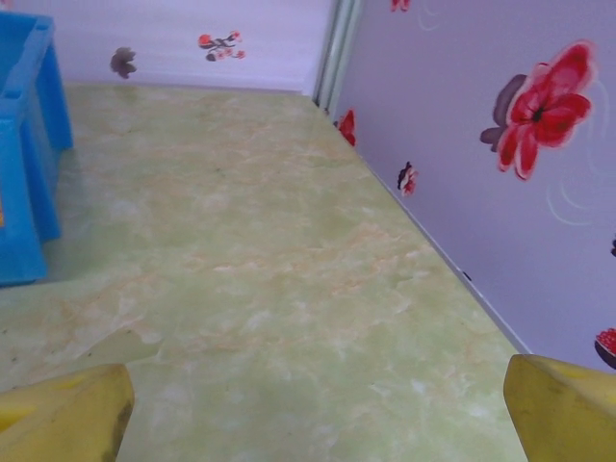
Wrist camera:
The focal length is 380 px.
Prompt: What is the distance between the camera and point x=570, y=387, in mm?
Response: Point x=570, y=387 sits about 71 mm away.

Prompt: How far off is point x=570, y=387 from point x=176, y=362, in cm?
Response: Somewhere around 21.6 cm.

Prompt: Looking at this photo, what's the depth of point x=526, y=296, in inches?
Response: I'd estimate 14.3 in.

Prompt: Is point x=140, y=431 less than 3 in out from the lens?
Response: no

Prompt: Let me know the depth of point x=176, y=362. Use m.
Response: 0.233 m from the camera.

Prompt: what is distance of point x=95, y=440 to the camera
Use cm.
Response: About 8.0 cm.

